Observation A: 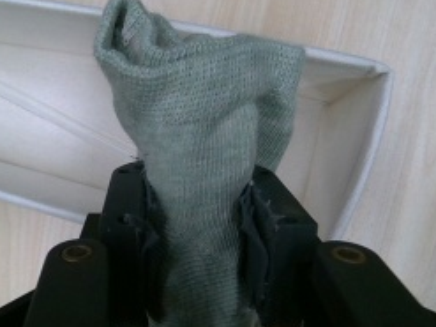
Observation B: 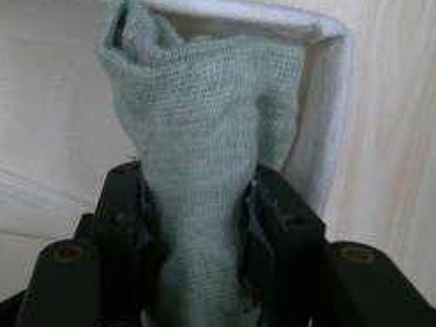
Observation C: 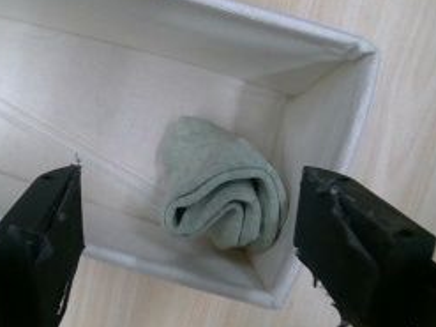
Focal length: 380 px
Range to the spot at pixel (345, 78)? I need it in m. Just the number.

0.161

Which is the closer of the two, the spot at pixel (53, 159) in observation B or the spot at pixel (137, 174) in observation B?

spot at pixel (137, 174) in observation B

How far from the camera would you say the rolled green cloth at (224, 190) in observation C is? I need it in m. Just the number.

0.153

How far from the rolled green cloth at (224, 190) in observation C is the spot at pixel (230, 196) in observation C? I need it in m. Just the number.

0.004

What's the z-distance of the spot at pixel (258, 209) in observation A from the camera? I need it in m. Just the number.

0.089

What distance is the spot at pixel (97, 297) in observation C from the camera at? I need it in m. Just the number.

0.236

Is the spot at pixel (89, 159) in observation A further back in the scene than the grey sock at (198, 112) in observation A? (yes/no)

Yes

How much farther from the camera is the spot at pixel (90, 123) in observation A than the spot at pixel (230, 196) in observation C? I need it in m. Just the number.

0.131

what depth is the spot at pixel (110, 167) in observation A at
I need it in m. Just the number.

0.280

